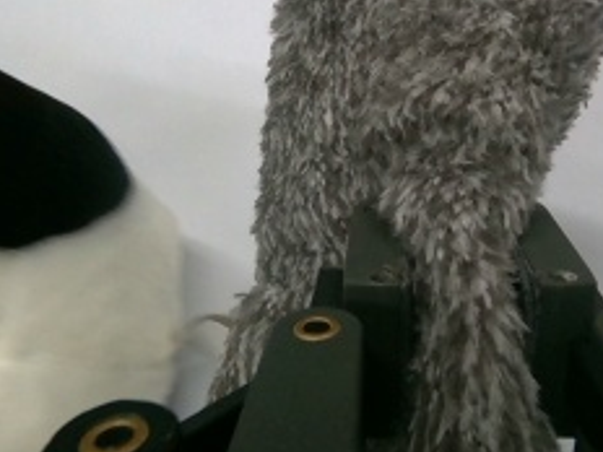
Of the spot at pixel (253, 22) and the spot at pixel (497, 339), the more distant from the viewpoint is the spot at pixel (253, 22).
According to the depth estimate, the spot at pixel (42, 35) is 35.2 cm from the camera.
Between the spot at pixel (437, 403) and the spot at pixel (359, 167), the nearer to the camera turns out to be the spot at pixel (437, 403).
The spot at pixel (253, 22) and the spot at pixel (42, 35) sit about 14.4 cm from each other.
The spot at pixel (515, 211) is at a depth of 8.4 cm.
